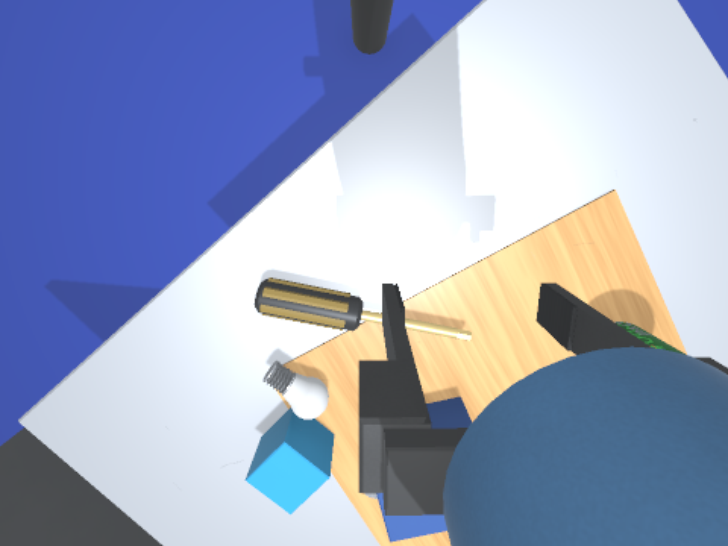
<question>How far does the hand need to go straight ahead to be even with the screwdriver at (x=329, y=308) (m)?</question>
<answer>Around 0.063 meters</answer>
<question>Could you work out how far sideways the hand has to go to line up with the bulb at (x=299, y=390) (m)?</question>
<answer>0.091 meters to the left</answer>
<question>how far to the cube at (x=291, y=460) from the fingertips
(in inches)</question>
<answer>Around 6.6 inches</answer>
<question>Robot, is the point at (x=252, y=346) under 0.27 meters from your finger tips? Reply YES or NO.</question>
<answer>YES</answer>
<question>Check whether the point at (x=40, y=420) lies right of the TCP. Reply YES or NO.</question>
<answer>NO</answer>
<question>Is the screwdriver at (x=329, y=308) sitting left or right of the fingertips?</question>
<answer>Left</answer>
